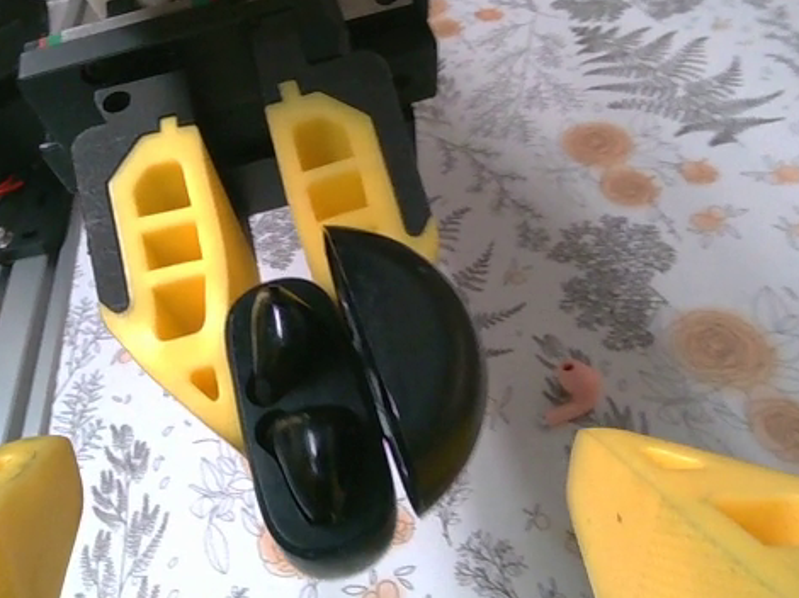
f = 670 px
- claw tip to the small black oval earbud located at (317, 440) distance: 0.4 cm.
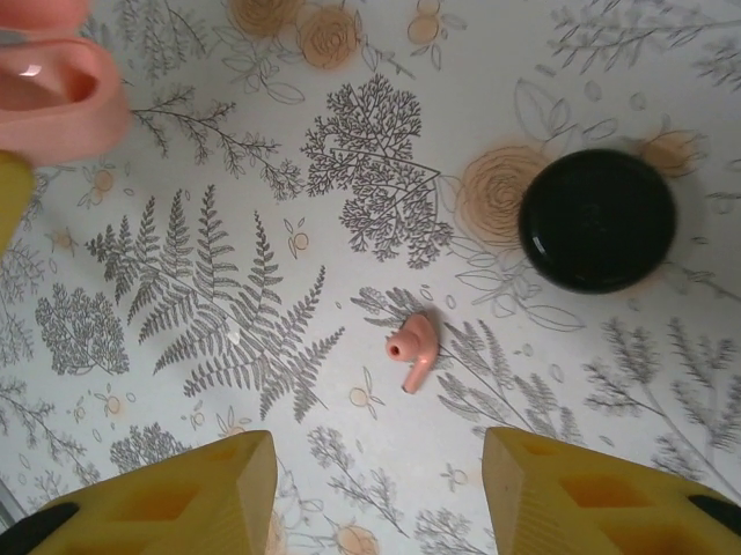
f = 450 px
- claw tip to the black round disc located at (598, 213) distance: 10.5 cm.
